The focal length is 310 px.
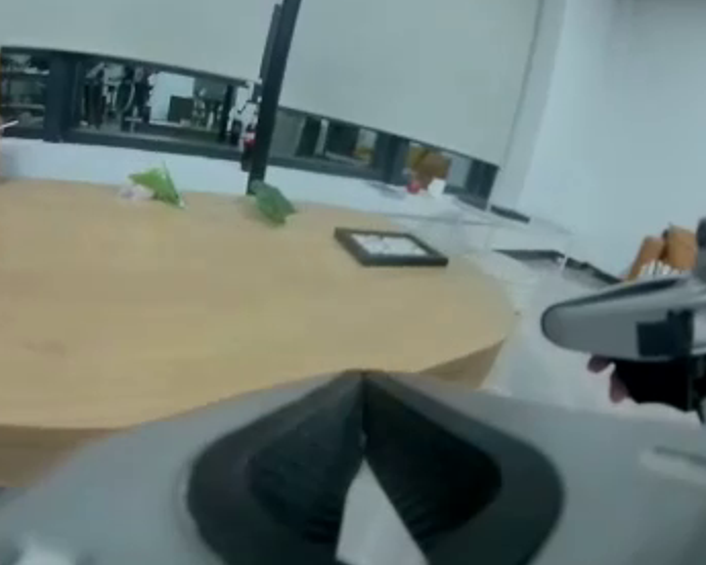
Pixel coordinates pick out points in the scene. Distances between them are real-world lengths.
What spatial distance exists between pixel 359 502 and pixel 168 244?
0.55 meters

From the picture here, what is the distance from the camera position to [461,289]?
15.95 inches

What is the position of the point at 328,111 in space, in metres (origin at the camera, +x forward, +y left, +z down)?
(1.271, 0.115, -0.777)

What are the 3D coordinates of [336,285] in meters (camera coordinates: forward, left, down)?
(0.346, 0.018, 0.004)

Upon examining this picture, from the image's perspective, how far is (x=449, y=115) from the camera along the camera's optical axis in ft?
5.16

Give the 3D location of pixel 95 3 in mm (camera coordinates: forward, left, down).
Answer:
(635, 965, -951)

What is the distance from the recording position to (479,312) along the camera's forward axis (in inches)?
14.00

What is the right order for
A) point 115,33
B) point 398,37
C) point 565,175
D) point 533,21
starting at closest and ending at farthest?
point 115,33 → point 398,37 → point 533,21 → point 565,175

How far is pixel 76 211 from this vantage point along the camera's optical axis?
1.083 feet

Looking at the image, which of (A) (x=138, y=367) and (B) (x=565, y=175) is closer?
(A) (x=138, y=367)

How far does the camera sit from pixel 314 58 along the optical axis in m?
1.11

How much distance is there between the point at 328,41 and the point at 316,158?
0.59 m

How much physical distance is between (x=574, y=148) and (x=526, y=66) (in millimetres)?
787

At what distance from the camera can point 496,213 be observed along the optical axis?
1228mm

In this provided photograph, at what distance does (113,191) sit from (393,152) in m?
1.45

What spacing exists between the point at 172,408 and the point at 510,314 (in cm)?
35.8

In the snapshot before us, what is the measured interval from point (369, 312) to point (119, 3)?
1388 mm

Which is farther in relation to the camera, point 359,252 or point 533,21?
point 533,21

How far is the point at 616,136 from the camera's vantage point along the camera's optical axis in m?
2.00

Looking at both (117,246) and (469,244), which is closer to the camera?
(117,246)

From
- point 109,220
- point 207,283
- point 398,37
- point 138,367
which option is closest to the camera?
point 138,367

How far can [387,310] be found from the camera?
32.2 cm

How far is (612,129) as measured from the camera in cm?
201.0
